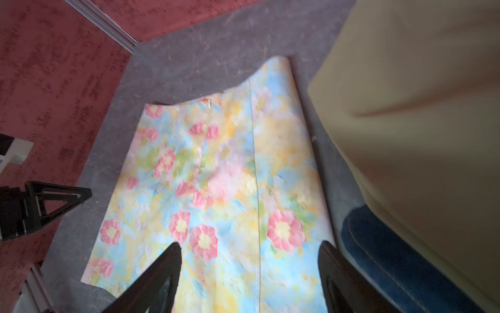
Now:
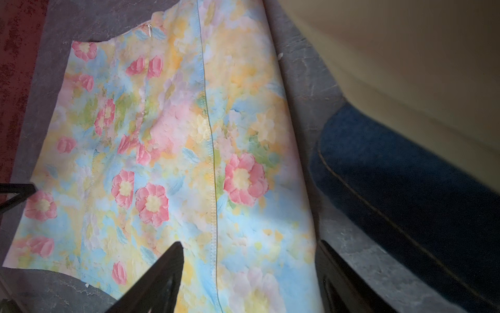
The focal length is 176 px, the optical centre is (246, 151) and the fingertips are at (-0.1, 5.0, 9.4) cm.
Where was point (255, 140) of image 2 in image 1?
[295, 201]
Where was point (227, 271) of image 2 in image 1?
[269, 308]
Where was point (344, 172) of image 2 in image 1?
[366, 244]
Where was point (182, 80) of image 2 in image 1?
[236, 146]
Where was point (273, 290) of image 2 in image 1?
out of view
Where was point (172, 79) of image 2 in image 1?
[227, 143]
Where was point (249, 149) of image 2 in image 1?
[290, 207]
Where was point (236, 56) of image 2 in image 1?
[281, 138]
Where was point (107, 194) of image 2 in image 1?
[164, 229]
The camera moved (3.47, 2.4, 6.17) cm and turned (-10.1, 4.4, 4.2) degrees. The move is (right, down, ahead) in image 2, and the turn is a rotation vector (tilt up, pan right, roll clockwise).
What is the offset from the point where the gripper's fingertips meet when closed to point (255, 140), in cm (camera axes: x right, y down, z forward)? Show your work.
Same point in image 1: (295, 201)
Lens distortion: small
Corrected for the turn = (295, 201) rotated by (10.1, -4.4, -4.2) degrees = (282, 165)
Shift in x = 282 - 255 = 27 px
Pixels from centre = 282 - 246 = 36 px
Depth = (focal length * move right - pixels from centre * move ahead) / shift = (176 * 3.47 - 36 * 6.17) / 27 = (610.72 - 222.12) / 27 = 388.6 / 27 = 14.4 cm
Right of the camera = (x - centre x) * depth / focal length = (255 - 246) * 14.4 / 176 = 0.7 cm
Down from the camera = (y - centre y) * depth / focal length = (140 - 151) * 14.4 / 176 = -0.9 cm
Offset = (right, down, depth) - fingertips = (0.7, -0.9, 14.4) - (-0.1, 5.0, 9.4) = (0.8, -5.9, 5.0) cm
Between the fingers? no
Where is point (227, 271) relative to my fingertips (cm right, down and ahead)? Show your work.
Same point in image 1: (269, 308)
Lens distortion: small
Corrected for the turn = (269, 308) rotated by (10.1, -4.4, -4.2) degrees = (262, 257)
Shift in x = 262 - 227 = 35 px
Pixels from centre = 262 - 246 = 16 px
Depth = (focal length * move right - pixels from centre * move ahead) / shift = (176 * 3.47 - 16 * 6.17) / 35 = (610.72 - 98.72) / 35 = 512 / 35 = 14.6 cm
Right of the camera ≈ -1.6 cm
Down from the camera ≈ 9.3 cm
Offset = (right, down, depth) - fingertips = (-1.6, 9.3, 14.6) - (-0.1, 5.0, 9.4) = (-1.5, 4.3, 5.2) cm
Between the fingers? no
